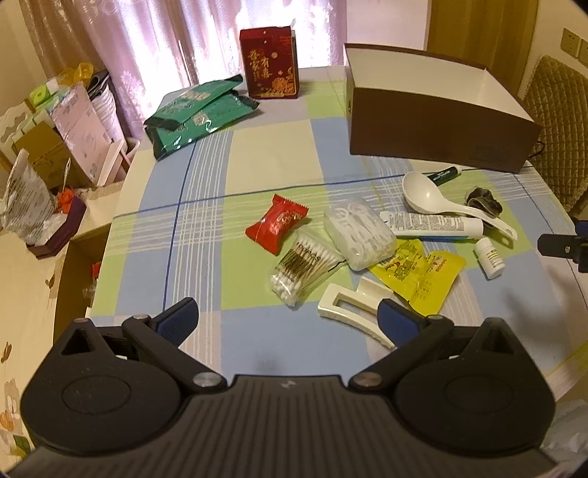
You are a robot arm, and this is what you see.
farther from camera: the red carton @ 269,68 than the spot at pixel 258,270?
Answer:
yes
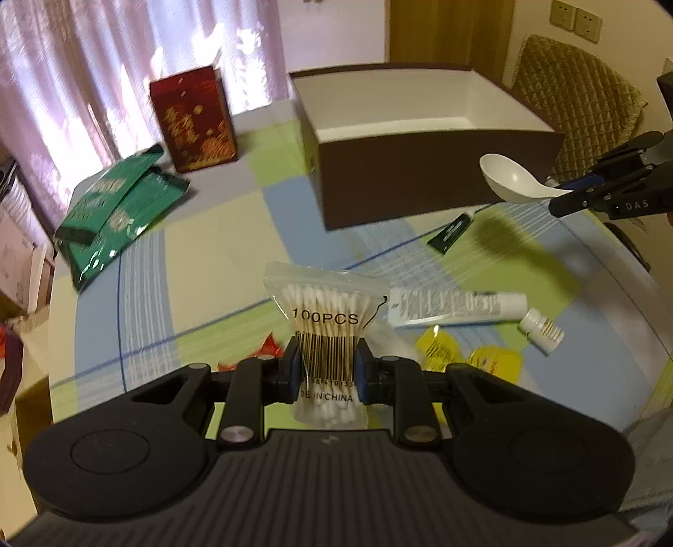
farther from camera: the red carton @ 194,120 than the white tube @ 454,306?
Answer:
yes
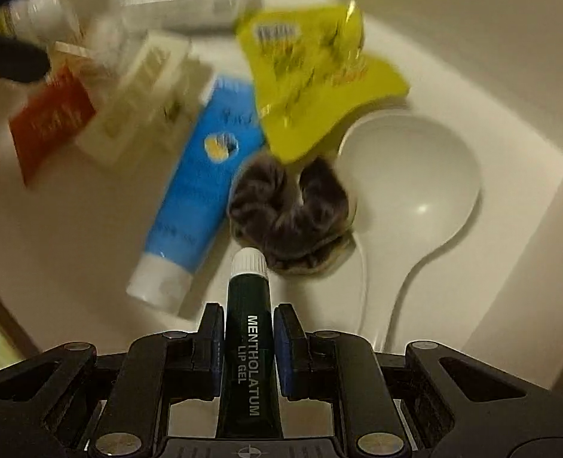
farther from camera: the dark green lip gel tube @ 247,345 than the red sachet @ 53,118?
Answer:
no
